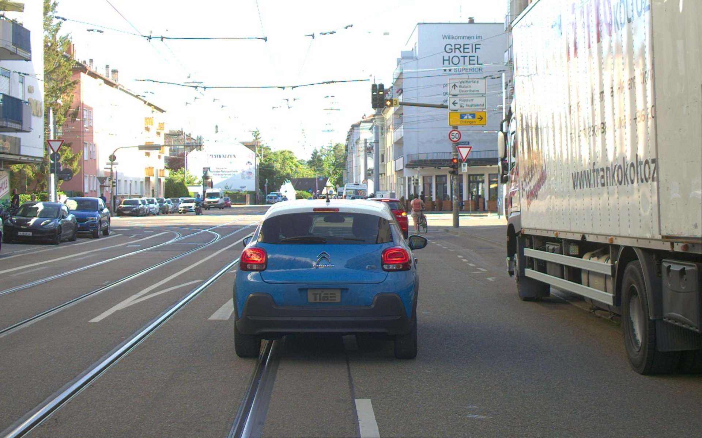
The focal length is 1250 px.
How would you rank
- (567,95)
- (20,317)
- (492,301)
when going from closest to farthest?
1. (567,95)
2. (20,317)
3. (492,301)

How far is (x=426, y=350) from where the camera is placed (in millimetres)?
12638

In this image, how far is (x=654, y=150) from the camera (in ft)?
33.6

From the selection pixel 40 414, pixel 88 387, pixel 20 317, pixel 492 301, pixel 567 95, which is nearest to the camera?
pixel 40 414

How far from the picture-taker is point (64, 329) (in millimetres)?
14422

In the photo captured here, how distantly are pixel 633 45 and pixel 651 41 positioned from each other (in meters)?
0.55

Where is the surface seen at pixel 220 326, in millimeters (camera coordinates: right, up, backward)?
(-1501, -1302, -14645)

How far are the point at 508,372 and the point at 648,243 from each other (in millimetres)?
1749

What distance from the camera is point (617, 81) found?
11473 mm

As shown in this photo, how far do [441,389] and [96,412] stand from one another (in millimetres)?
2844

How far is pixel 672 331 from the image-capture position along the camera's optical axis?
405 inches

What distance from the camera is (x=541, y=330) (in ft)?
48.2

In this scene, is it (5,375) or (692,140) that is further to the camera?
(5,375)

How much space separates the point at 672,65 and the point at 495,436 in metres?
2.99

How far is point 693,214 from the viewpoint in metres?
8.73

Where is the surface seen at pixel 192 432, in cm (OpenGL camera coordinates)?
(-102, -142, -819)

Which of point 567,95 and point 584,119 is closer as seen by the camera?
point 584,119

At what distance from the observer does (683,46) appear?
347 inches

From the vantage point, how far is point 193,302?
1800 centimetres

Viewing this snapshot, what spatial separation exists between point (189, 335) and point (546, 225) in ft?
16.3

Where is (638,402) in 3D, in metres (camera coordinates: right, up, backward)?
(2.27, -1.46, -9.80)

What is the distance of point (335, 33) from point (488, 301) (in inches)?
605

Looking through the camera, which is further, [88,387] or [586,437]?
[88,387]
